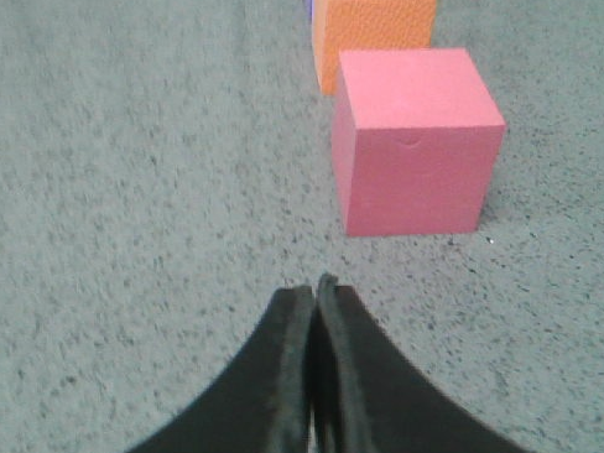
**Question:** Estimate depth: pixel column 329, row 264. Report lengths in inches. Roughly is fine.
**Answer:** ~10 in.

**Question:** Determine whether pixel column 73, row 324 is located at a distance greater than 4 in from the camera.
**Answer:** Yes.

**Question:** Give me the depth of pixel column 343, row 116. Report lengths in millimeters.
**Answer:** ~263 mm.

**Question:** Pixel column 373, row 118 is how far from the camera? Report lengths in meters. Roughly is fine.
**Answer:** ~0.23 m.

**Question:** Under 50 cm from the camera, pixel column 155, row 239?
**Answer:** Yes.

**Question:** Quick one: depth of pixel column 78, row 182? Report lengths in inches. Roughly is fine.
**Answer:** ~12 in.

